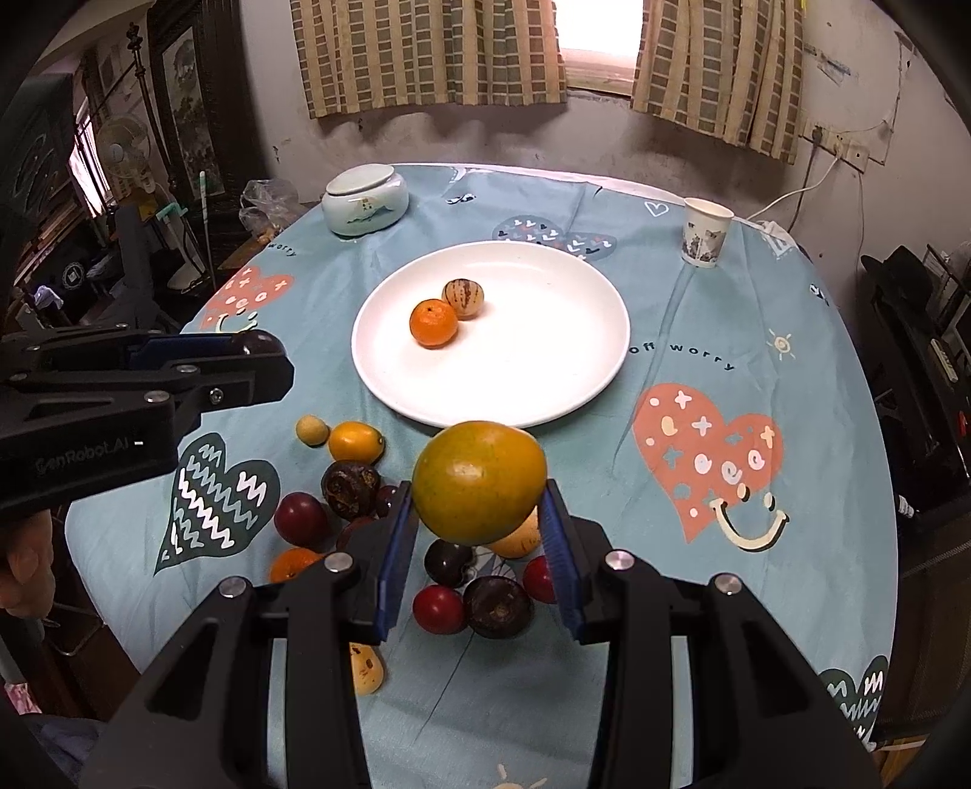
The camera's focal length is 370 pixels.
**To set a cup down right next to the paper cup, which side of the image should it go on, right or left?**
right

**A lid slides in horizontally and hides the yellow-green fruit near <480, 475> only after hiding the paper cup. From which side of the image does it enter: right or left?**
right

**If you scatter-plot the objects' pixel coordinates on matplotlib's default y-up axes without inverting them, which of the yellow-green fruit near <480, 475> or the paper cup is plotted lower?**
the paper cup

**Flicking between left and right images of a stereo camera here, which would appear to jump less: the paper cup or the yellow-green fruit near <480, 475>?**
the paper cup

